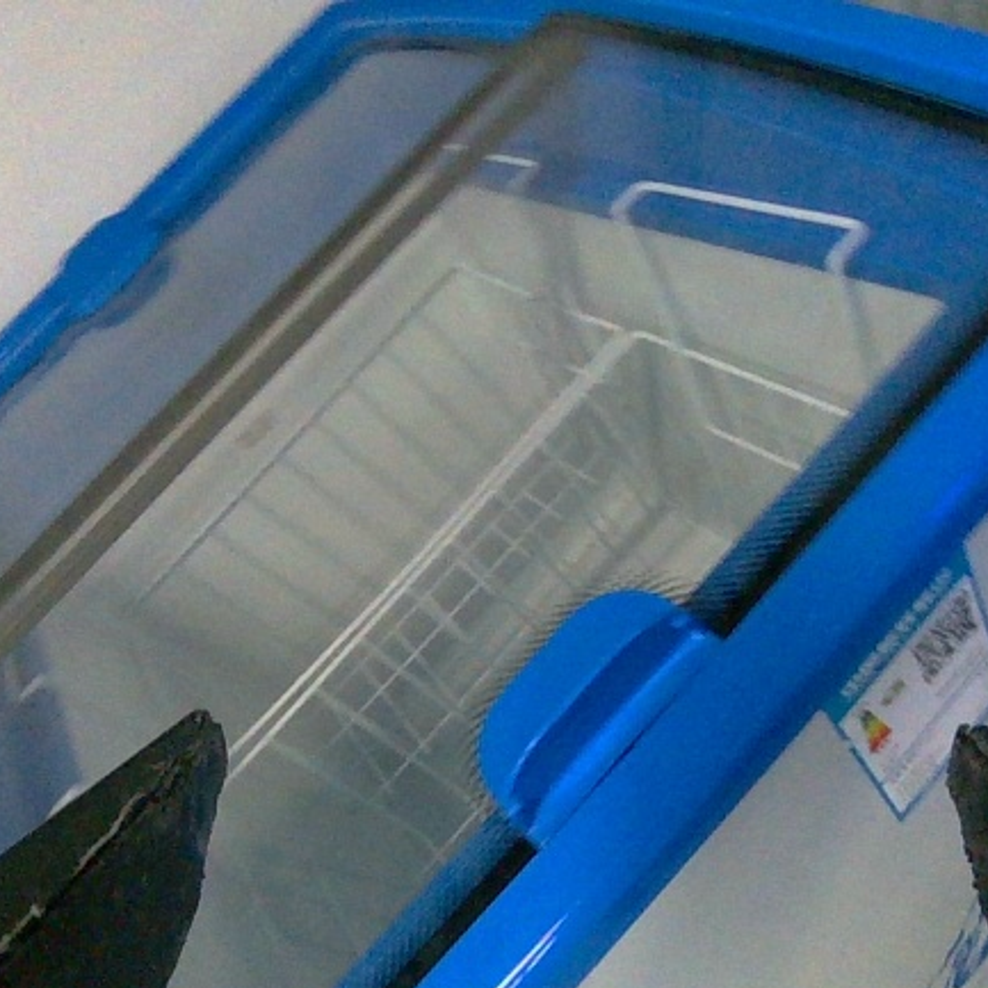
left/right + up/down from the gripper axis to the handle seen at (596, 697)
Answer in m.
Right by 0.014 m, down by 0.072 m.

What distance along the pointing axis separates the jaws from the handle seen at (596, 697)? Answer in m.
Around 0.100 m.

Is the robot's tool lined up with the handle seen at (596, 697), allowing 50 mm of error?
No.

